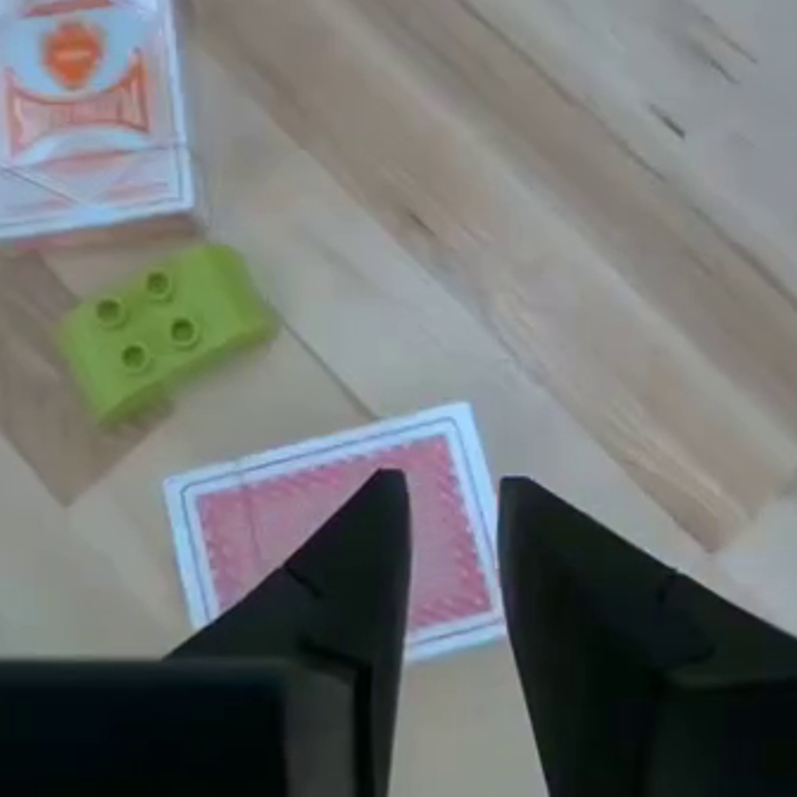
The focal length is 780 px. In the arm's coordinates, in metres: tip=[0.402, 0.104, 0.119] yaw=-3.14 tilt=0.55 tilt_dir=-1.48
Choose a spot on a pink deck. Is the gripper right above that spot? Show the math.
Pink deck: at (293, 512)
Spot straight below the gripper: (443, 511)
Error right in the image ≈ -0.042 m
Error up in the image ≈ 0.000 m
Image right, in the arm's axes = (cos(yaw), sin(yaw)) = (cos(-3.14), sin(-3.14)) = (-1.000, -0.002)
Image up, in the arm's axes = (-sin(yaw), cos(yaw)) = (0.002, -1.000)
Move = error right · image right + error up · image up = -0.042 · (-1.000, -0.002) + 0.000 · (0.002, -1.000) = (0.042, 0.000) m
Goal = tip + move = (0.402, 0.104) + (0.042, 0.000) = (0.444, 0.104) m
Length of the move = √(0.042² + 0.000²) = 0.042 m
Lined up (within 0.02 m)? 0.042 ≥ 0.02, so no
